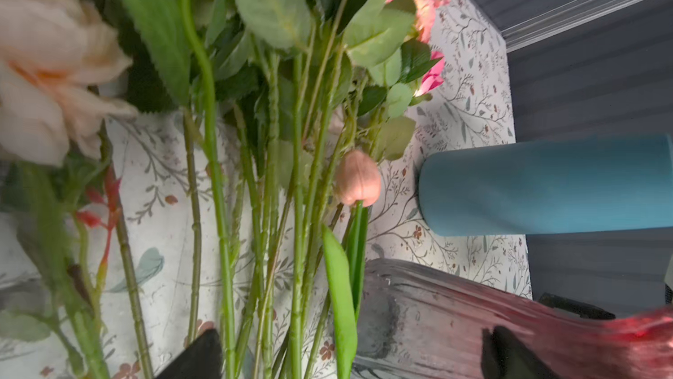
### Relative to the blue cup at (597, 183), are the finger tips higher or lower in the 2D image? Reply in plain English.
In the 2D image, the finger tips appear lower than the blue cup at (597, 183).

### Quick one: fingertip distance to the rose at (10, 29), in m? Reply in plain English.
From the fingertips, the distance to the rose at (10, 29) comes to 0.135 meters.

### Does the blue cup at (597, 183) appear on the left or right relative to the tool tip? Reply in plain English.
From the hand's current position, the blue cup at (597, 183) is to the right.

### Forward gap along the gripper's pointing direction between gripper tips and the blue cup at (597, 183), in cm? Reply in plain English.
In the gripper's forward direction, the gap from the tips to the blue cup at (597, 183) measures 14.7 centimeters.

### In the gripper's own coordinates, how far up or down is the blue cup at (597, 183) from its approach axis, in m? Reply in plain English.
The up/down offset of the blue cup at (597, 183) from the tool axis, in the gripper's frame, is 0.029 meters down.

